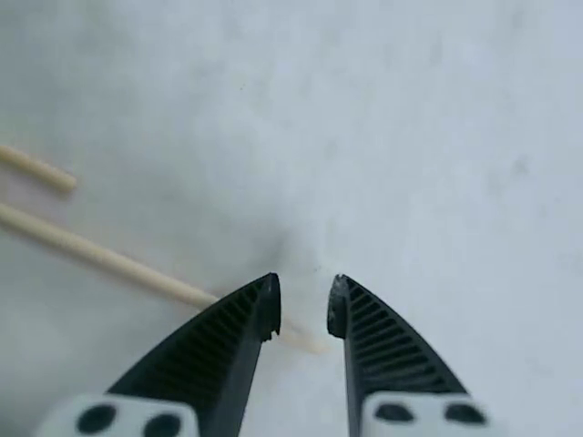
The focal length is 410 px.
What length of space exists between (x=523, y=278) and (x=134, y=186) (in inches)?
7.11

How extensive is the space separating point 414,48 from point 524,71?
53 mm

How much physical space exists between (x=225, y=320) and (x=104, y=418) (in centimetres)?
3.9

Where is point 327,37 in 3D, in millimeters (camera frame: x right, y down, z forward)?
(16, -70, 165)

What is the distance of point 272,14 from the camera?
0.160 meters

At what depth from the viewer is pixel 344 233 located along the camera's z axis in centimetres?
17.8

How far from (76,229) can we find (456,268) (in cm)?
16.2

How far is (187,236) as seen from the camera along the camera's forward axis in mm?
164

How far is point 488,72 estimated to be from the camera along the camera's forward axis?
18.1 centimetres

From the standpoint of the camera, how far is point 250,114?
163mm

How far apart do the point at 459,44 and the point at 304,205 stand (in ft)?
0.313

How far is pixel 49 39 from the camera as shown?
0.147 m

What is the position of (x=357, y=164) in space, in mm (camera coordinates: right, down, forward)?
(30, -20, 175)

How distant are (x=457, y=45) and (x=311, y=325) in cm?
13.6

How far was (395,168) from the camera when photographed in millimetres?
178

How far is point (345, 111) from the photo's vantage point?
17.1 centimetres

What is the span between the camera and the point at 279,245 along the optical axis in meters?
0.172

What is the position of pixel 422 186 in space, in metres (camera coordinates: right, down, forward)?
(0.060, -0.011, 0.182)
